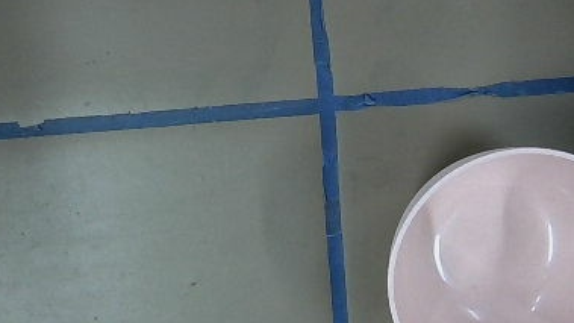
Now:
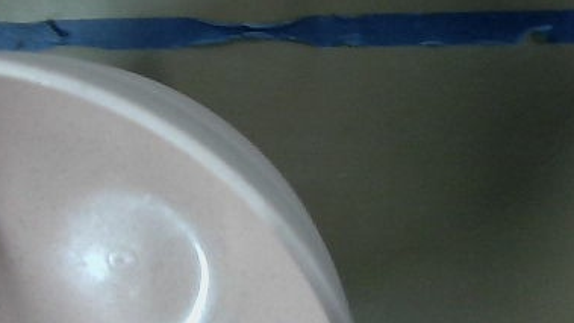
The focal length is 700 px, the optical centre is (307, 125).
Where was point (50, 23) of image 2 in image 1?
[366, 94]
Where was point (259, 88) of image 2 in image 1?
[476, 120]
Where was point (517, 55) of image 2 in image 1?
out of view
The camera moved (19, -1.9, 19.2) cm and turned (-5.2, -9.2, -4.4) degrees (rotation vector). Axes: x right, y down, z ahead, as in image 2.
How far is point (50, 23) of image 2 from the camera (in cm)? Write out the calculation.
Same point in image 1: (366, 94)
Lens distortion: small
With the camera's turn undone = (366, 94) rotated by (5.2, 9.2, 4.4) degrees = (487, 37)
Disparity in x = 487 - 50 = 437 px
Pixels from centre = 487 - 307 = 180 px
Depth = (focal length · move right - pixels from centre · move ahead) / disparity = (700 · 19 - 180 · 19.2) / 437 = (13300 - 3456) / 437 = 9844 / 437 = 22.5 cm
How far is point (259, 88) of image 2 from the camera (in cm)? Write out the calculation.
Same point in image 1: (476, 120)
Lens distortion: small
With the camera's turn undone = (476, 120) rotated by (5.2, 9.2, 4.4) degrees = (604, 72)
Disparity in x = 604 - 259 = 345 px
Pixels from centre = 604 - 307 = 297 px
Depth = (focal length · move right - pixels from centre · move ahead) / disparity = (700 · 19 - 297 · 19.2) / 345 = (13300 - 5702.4) / 345 = 7597.6 / 345 = 22.0 cm
